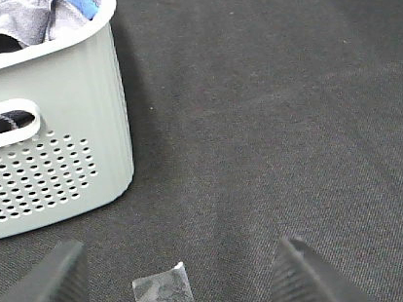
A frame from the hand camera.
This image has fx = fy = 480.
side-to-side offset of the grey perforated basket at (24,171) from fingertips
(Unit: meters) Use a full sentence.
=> The off-center distance of the grey perforated basket at (24,171) from the gripper centerline is 0.113 m to the left.
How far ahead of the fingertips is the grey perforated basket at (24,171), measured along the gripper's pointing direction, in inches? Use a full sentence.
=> The remaining forward travel before the fingers are even with the grey perforated basket at (24,171) is 9.3 in.
